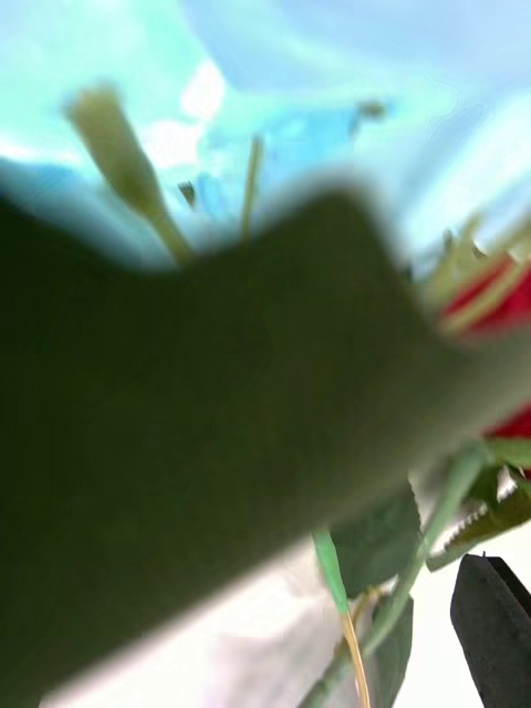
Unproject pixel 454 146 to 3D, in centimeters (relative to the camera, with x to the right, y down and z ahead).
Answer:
(7.7, -8.4, 17.4)

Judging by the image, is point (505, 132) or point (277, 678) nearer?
point (277, 678)

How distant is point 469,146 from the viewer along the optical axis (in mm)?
176

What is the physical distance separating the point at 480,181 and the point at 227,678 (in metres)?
0.21

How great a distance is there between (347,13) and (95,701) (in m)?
0.26

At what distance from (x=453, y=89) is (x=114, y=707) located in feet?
0.84

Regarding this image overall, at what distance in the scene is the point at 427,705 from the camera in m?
0.17

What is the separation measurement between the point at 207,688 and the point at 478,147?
23.0 centimetres

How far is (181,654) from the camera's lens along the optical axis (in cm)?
14.6

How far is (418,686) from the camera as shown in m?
0.17

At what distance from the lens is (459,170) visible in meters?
0.17

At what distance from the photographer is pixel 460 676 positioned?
175mm

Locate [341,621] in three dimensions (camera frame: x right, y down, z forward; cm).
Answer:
(2.9, 9.9, 16.0)

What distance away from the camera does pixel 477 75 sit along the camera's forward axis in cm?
17.6

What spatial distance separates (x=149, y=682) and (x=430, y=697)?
0.11 m

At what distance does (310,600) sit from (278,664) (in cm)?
2.5

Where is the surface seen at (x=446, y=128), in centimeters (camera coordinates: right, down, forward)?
(7.4, -9.1, 17.3)

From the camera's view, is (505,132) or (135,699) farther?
(505,132)

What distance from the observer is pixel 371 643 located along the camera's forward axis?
16.4 cm

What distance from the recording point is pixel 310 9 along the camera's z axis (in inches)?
6.11
